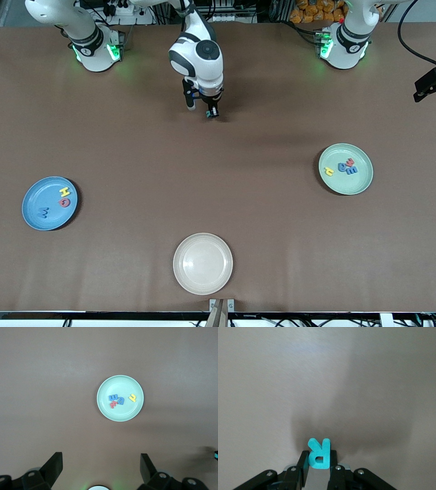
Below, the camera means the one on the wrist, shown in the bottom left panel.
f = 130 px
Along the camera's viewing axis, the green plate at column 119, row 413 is 59.4 cm out.
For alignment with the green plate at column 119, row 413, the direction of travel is right.
